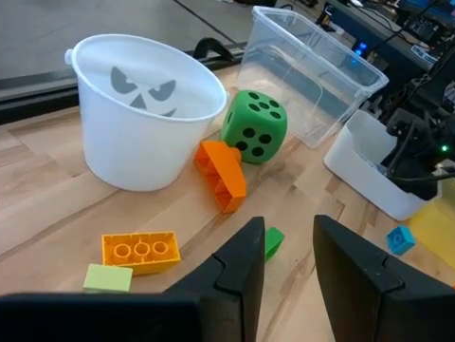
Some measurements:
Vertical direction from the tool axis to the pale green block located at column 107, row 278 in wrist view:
down
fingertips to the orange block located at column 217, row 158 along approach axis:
28 cm
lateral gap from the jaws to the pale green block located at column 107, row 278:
13 cm left
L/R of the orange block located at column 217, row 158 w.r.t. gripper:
left
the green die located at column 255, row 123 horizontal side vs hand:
left
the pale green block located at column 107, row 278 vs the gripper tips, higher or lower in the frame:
lower
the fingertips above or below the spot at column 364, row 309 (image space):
above
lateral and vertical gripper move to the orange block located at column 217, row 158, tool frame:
7 cm left, then 6 cm down
